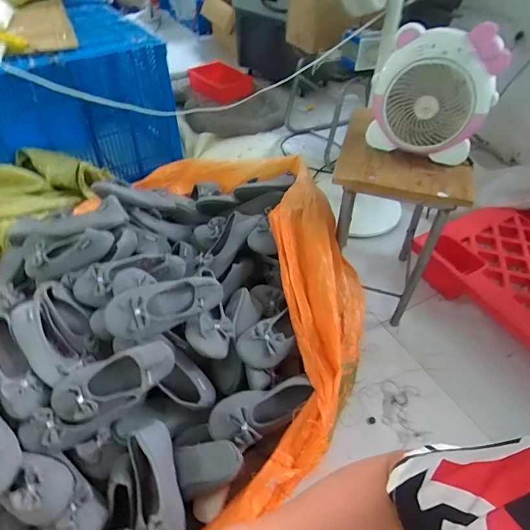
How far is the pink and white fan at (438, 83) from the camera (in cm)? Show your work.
Opposite edges: (371, 93), (499, 93)
Physical span ~ 30.2 cm
Span in pixels = 499 - 371 = 128 px
Focal length ~ 390 px
Depth = focal length * physical span / span in pixels = 390 * 30.2 / 128 = 92.0 cm
